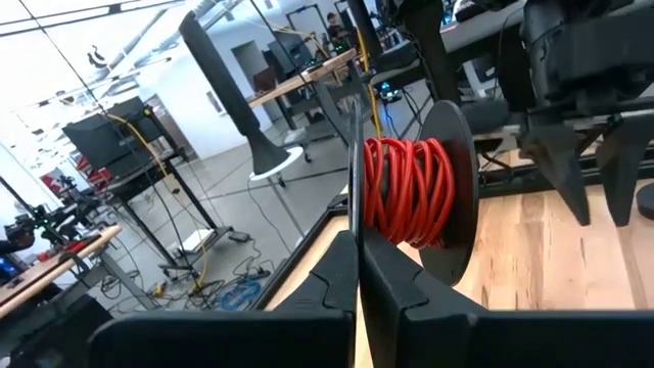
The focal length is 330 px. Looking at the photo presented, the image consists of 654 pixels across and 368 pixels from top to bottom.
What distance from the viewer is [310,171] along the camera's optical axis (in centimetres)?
370.5

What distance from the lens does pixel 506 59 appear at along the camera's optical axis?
88.0 cm

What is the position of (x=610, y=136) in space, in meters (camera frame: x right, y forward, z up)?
(0.217, 0.253, 0.039)

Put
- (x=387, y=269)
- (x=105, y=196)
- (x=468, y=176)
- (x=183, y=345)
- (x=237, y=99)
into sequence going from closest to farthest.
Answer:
1. (x=183, y=345)
2. (x=387, y=269)
3. (x=468, y=176)
4. (x=237, y=99)
5. (x=105, y=196)

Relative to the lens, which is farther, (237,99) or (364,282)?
(237,99)

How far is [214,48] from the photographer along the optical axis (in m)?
1.84

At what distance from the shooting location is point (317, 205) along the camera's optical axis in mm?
2850

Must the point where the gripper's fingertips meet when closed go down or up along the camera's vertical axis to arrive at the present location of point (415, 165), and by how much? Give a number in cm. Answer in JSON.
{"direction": "up", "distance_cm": 2.8}

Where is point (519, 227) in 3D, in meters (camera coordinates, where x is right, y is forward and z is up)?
(0.320, 0.555, -0.068)

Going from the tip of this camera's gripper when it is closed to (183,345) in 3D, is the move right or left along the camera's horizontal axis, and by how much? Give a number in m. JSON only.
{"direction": "left", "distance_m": 0.026}

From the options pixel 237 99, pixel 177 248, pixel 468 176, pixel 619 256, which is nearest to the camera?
pixel 468 176

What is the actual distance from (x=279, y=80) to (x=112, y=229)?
2.20m

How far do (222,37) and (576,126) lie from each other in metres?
5.43

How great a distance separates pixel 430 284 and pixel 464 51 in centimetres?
98.5

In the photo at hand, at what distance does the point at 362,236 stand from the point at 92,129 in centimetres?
273.6

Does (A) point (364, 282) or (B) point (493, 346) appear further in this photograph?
(A) point (364, 282)

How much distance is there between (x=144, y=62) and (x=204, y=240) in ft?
11.80

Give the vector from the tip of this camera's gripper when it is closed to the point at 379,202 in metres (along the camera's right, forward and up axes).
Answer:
(0.009, 0.017, 0.013)

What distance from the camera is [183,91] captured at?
510.2cm

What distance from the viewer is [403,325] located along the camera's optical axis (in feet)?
0.20

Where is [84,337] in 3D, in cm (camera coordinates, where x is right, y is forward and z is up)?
(-151.2, 201.8, -92.8)

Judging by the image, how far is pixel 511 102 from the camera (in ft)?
3.18

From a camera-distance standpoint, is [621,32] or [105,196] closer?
[621,32]

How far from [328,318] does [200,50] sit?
6.754 ft

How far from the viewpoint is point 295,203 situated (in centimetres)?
308.2

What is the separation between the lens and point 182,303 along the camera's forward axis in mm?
2443

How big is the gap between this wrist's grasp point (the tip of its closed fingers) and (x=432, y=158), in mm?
50
